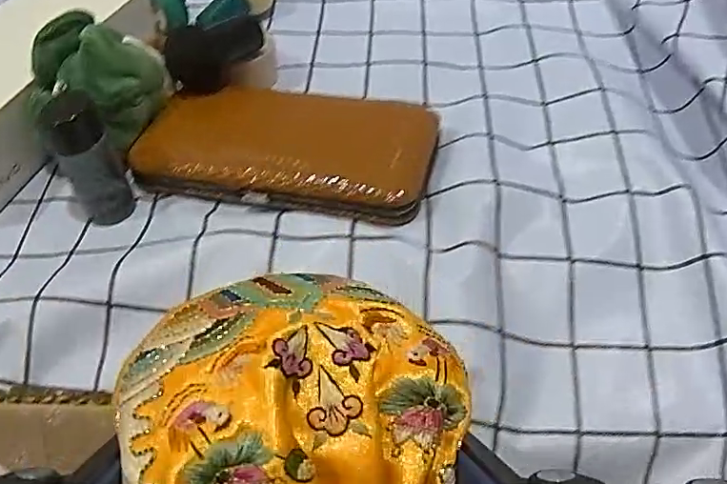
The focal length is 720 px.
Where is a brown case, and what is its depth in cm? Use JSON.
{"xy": [282, 156], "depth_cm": 34.9}
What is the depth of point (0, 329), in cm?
30.6
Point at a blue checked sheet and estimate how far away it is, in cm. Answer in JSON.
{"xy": [568, 23], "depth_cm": 43.8}
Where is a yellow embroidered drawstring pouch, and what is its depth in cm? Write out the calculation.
Pixel: (292, 404)
Edges: (119, 452), (454, 464)
Apparent size = √((454 − 119)² + (464 − 452)²) = 335 px
Real size ≈ 5.5 cm
Distance from the camera = focal length × real size / apparent size = 720 × 5.5 / 335 = 11.8 cm
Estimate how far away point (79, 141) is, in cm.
32.0
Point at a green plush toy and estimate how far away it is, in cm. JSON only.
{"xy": [91, 70], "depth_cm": 34.8}
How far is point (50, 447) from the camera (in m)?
0.295
